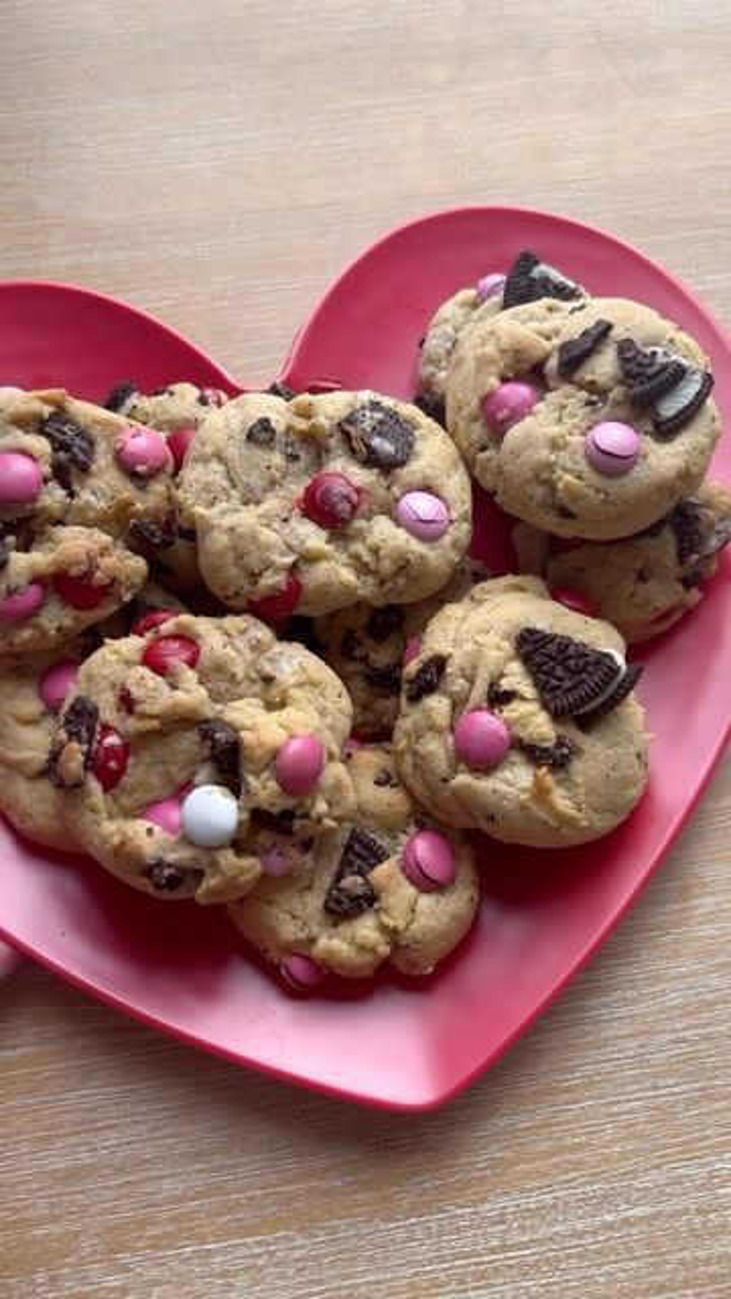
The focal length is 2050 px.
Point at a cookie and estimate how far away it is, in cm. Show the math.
Position in the image: (197, 751)
Endpoints: (63, 808), (344, 691)
Size in pixels = √((344 − 63)² + (808 − 691)²) = 304 px
Physical size ≈ 7.5 cm
Depth = focal length × physical size / size in pixels = 2050 × 7.5 / 304 = 50.6 cm
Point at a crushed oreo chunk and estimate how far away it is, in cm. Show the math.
Position in the image: (565, 670)
Endpoints: (516, 640), (606, 693)
Size in pixels = √((606 − 516)² + (693 − 640)²) = 104 px
Physical size ≈ 2.6 cm
Depth = focal length × physical size / size in pixels = 2050 × 2.6 / 104 = 51.2 cm
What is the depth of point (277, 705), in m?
0.51
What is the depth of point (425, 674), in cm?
52.2
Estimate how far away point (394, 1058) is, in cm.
53.3
